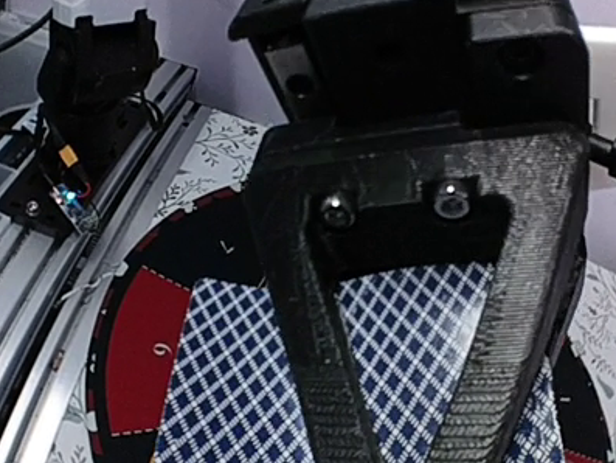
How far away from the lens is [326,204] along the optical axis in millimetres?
93

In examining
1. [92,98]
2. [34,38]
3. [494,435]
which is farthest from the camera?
[34,38]

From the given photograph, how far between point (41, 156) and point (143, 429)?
0.252m

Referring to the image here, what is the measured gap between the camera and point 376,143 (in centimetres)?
9.4

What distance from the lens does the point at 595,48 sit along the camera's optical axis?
9.1 cm

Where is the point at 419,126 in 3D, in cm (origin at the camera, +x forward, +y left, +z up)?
(9.3, -2.0, 1.9)

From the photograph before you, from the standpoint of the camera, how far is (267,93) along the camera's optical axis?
25.48 inches

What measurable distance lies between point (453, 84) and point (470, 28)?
1.2cm

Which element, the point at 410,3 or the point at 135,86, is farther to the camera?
the point at 135,86

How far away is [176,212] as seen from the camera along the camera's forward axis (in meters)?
0.461

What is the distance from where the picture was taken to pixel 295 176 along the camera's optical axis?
0.097 m

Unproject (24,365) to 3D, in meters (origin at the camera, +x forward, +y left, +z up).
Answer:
(0.330, 0.202, -0.090)

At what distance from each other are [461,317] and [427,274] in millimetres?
11

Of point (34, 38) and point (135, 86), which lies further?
point (34, 38)

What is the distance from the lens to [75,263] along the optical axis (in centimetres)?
39.5

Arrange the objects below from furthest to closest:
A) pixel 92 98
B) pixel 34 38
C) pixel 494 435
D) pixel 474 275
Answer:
pixel 34 38, pixel 92 98, pixel 474 275, pixel 494 435

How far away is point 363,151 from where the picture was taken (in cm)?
9.4

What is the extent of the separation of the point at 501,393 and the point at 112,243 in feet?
1.304

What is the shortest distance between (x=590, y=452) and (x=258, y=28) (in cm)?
49.3

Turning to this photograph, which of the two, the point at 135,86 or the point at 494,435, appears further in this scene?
the point at 135,86

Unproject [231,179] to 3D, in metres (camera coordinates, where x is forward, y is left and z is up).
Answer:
(0.520, 0.075, 0.051)

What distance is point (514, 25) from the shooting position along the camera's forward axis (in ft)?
0.252

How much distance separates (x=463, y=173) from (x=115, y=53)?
34.9 cm
